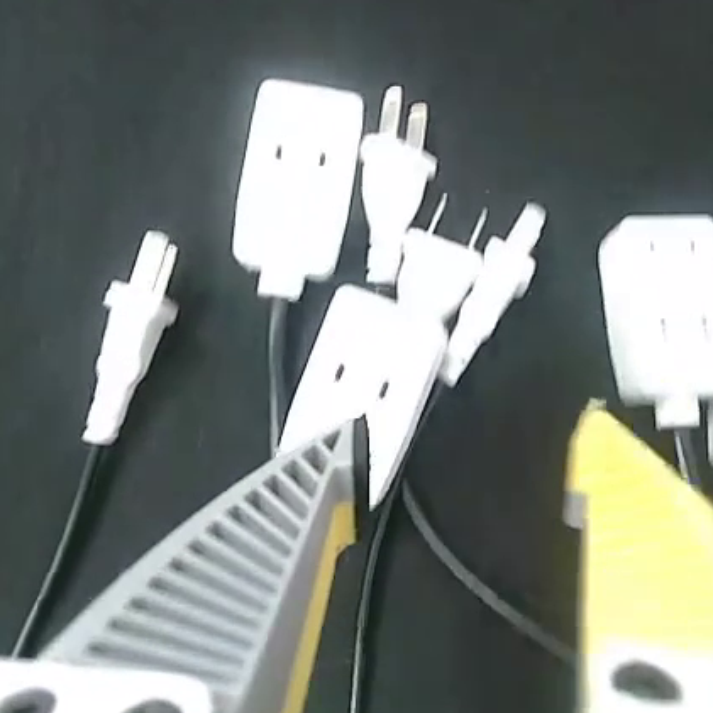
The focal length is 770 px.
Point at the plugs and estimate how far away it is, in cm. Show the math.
Position in the image: (434, 268)
Edge pixels: (403, 241), (478, 271)
Size in the image = √((478 − 403)² + (271 − 241)²) = 81 px
True size ≈ 2.3 cm
Distance = focal length × true size ÷ size in the image = 770 × 2.3 ÷ 81 = 21.9 cm
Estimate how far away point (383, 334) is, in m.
0.194
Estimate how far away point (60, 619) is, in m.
0.193
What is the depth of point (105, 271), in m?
0.213
